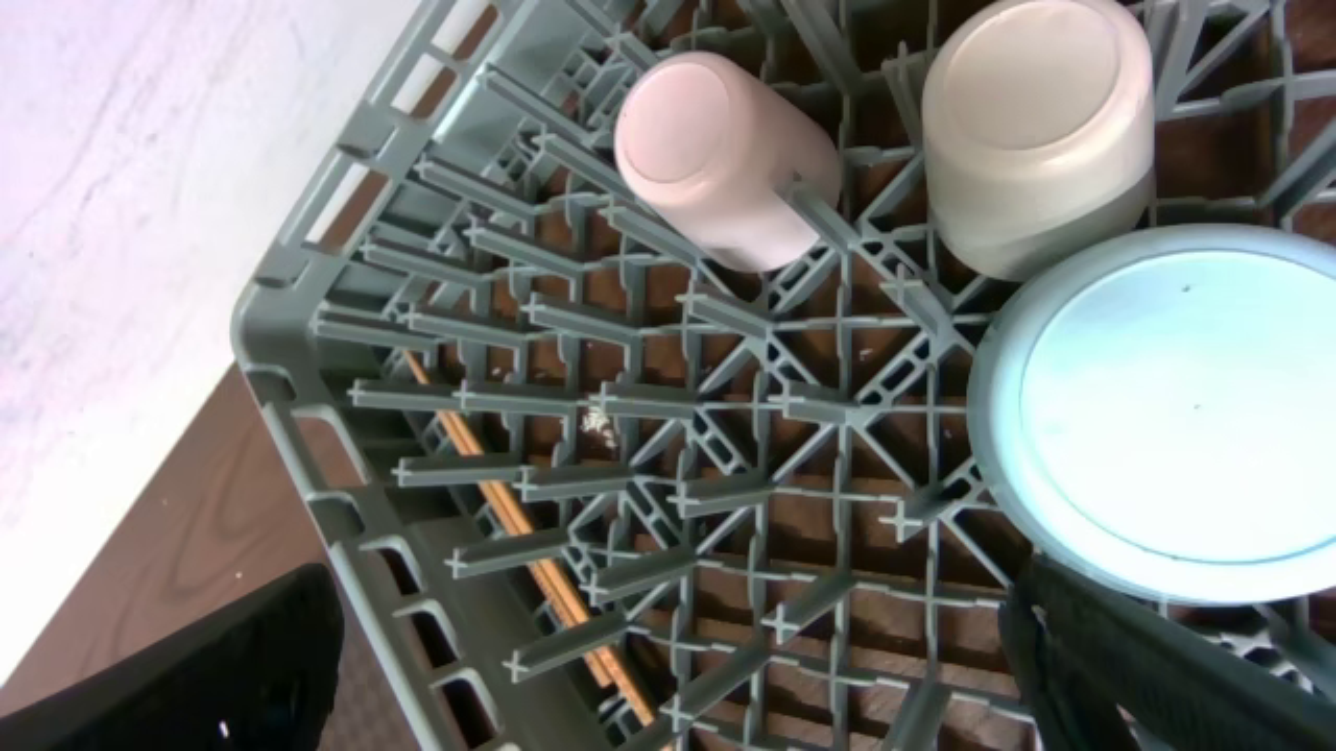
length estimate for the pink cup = 8.9 cm
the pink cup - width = 6.0 cm
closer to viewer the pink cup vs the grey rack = the pink cup
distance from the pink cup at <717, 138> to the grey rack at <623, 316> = 14.2 cm
